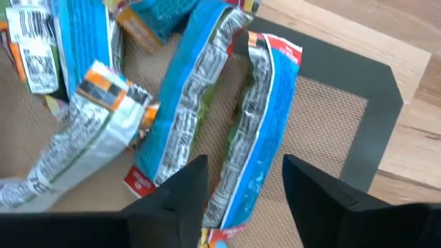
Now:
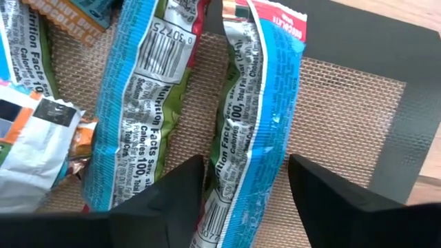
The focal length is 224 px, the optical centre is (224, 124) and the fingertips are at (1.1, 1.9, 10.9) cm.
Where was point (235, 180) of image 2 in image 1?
[246, 153]
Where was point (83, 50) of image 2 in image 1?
[145, 57]
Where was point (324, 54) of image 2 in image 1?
[313, 73]
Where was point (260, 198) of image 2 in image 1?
[263, 169]
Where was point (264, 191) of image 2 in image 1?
[266, 163]
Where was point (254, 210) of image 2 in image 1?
[258, 178]
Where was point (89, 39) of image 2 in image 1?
[152, 50]
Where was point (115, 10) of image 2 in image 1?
[172, 34]
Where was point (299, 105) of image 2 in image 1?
[293, 108]
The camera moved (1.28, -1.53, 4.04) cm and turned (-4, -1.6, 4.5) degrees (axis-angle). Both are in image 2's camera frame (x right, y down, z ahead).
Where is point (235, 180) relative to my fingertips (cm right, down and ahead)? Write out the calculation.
In image 1: (246, 153)
Lens distortion: small
Without the rotation = (246, 153) rotated by (4, 1.6, -4.5) degrees = (254, 135)
Shift in y = 135 − 180 = -45 px
Pixels from centre = 135 − 124 = 11 px
Depth = (focal length × move down − pixels from centre × move ahead) / shift = (224 × (-1.53) − 11 × 4.04) / (-45) = (-342.72 − 44.44) / (-45) = -387.16 / (-45) = 8.6 cm
Right of the camera = (x − centre x) × depth / focal length = (235 − 224) × 8.6 / 224 = 0.4 cm
Down from the camera = (y − centre y) × depth / focal length = (180 − 124) × 8.6 / 224 = 2.1 cm
From the fingertips = (right, down, depth) − fingertips = (0.4, 2.1, 8.6) − (1.1, 1.9, 10.9) = (-0.7, 0.2, -2.3) cm
Between the fingers? yes
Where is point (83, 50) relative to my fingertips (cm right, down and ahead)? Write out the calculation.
In image 1: (145, 57)
Lens distortion: small
Without the rotation = (145, 57) rotated by (4, 1.6, -4.5) degrees = (145, 47)
Shift in x = 145 − 83 = 62 px
Pixels from centre = 145 − 224 = -79 px
Depth = (focal length × move right − pixels from centre × move ahead) / shift = (224 × 1.28 − (-79) × 4.04) / 62 = (286.72 − (-319.16)) / 62 = 605.88 / 62 = 9.8 cm
Right of the camera = (x − centre x) × depth / focal length = (83 − 224) × 9.8 / 224 = -6.2 cm
Down from the camera = (y − centre y) × depth / focal length = (50 − 124) × 9.8 / 224 = -3.2 cm
From the fingertips = (right, down, depth) − fingertips = (-6.2, -3.2, 9.8) − (1.1, 1.9, 10.9) = (-7.3, -5.1, -1.1) cm
Between the fingers? no
